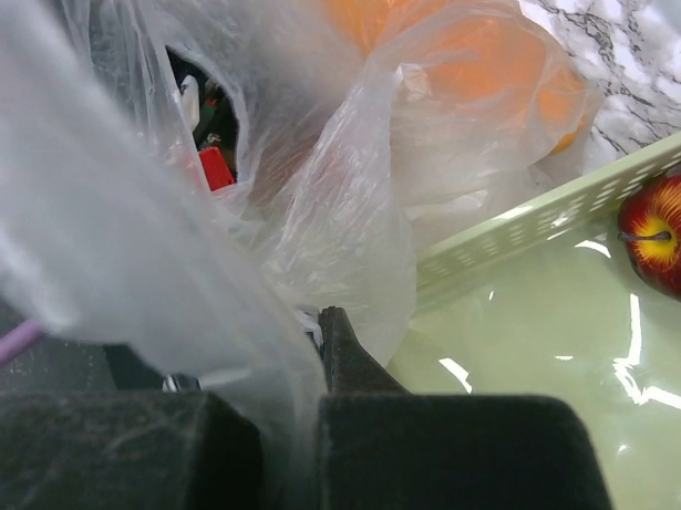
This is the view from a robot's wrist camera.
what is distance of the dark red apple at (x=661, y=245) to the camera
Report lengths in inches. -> The camera is 7.8 inches from the dark red apple at (x=661, y=245).
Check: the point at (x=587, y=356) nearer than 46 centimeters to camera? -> yep
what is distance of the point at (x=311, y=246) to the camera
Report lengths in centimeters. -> Somewhere near 19.6 centimeters.
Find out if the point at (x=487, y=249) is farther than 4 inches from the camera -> yep
